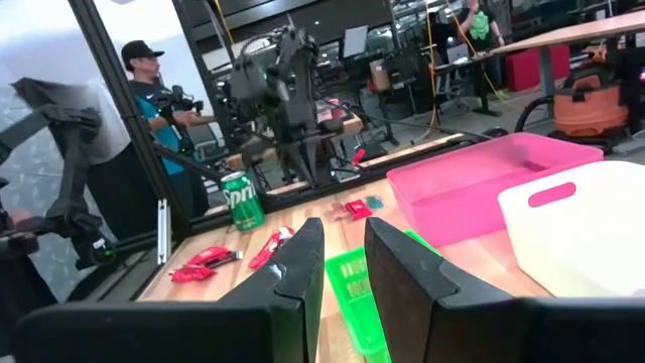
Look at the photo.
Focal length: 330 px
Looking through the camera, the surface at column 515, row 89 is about 4.25 m away.
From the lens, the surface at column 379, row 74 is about 4.04 m away.
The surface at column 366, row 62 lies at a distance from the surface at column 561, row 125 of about 2.22 m.
